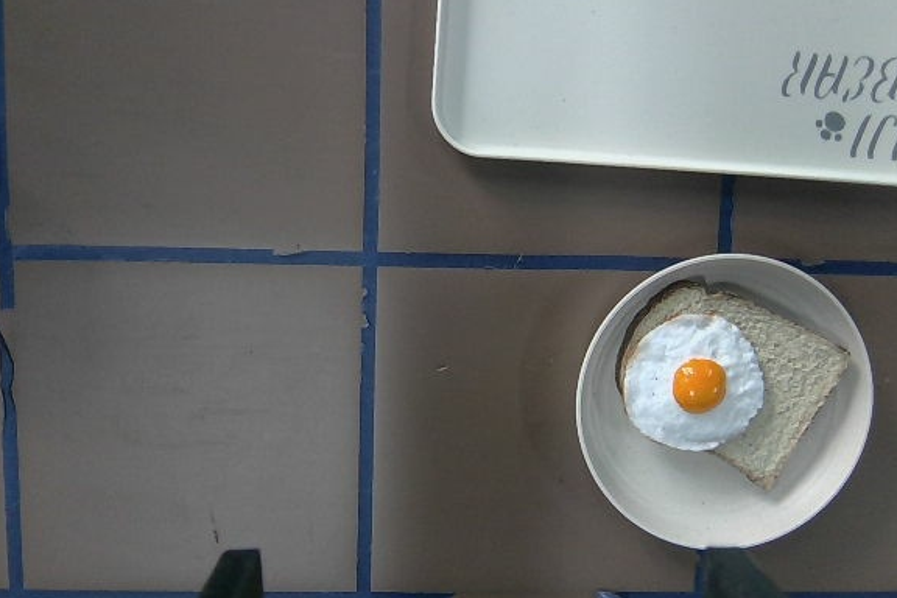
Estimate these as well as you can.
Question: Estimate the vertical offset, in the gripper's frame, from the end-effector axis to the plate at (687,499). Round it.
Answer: You'd move 11 centimeters down.

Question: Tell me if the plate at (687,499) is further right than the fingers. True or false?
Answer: true

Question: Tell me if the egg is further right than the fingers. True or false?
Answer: true

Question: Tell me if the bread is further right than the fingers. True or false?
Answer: true

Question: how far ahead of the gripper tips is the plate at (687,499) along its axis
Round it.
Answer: 34 centimeters ahead.

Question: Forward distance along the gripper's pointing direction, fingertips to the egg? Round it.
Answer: Looks like 31 centimeters.

